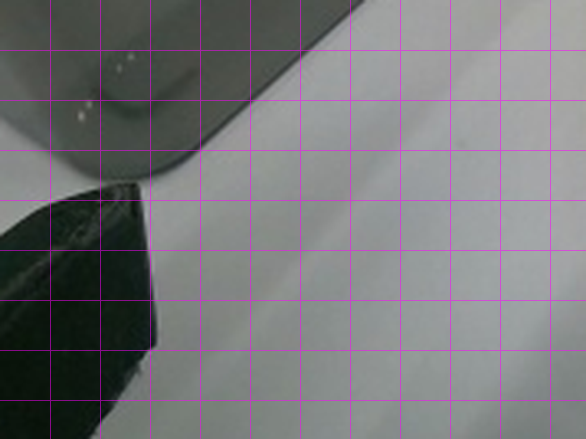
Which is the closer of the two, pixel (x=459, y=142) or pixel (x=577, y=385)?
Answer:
pixel (x=577, y=385)
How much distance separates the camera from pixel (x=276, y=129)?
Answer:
approx. 19.1 centimeters
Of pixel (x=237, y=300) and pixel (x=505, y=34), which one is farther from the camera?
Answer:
pixel (x=505, y=34)
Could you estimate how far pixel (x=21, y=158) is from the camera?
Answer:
approx. 19.3 centimeters
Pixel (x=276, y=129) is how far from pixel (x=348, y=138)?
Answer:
approx. 1.9 centimeters
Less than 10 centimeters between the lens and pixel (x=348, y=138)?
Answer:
nope
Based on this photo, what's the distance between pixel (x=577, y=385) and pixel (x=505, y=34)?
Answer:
approx. 10.6 centimeters
